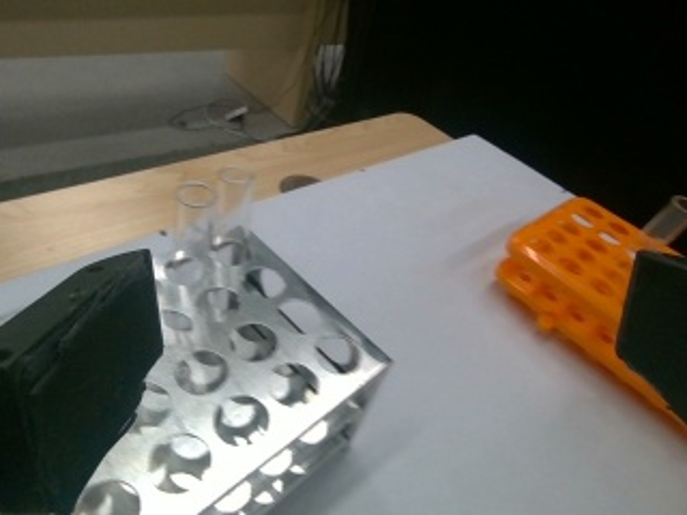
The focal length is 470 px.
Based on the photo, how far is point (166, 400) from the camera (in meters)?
0.156

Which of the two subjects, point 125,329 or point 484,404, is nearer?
point 125,329

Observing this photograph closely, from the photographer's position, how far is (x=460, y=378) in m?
0.286

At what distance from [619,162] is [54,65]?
6.881ft

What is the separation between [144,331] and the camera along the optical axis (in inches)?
3.22

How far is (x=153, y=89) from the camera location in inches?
76.16

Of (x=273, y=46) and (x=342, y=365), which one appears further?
(x=273, y=46)

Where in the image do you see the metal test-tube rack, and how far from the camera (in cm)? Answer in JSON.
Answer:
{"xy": [260, 376], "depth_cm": 17.1}

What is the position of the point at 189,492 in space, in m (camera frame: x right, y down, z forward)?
(-0.046, 0.070, 0.137)

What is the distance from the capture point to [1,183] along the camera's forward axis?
1317 mm

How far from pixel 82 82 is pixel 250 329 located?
2079mm

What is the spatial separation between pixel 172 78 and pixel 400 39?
46.55 inches

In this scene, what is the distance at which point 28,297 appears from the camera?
0.260 metres

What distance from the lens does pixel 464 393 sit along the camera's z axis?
0.278 m

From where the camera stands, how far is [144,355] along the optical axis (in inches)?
3.23

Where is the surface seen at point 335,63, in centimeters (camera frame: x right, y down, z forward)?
(-2.9, -73.5, 175.8)

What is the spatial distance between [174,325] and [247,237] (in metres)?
0.061

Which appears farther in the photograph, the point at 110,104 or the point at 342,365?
the point at 110,104
